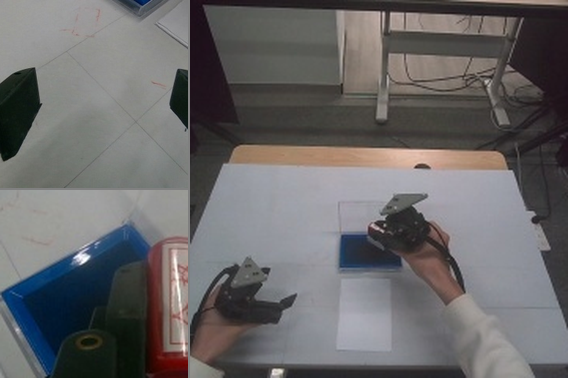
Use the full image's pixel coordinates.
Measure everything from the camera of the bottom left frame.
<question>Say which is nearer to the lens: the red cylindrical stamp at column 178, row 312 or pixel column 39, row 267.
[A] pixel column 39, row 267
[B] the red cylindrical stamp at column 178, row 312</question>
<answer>B</answer>
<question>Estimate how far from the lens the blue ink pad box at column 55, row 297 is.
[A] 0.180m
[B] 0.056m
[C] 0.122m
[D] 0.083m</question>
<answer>A</answer>
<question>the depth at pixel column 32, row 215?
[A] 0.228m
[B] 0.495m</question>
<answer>A</answer>
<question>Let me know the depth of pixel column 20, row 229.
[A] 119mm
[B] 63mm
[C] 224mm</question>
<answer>C</answer>
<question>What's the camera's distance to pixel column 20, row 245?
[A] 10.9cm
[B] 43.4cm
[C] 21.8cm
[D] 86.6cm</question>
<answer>C</answer>
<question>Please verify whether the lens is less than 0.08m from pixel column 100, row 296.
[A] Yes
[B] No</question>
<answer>B</answer>
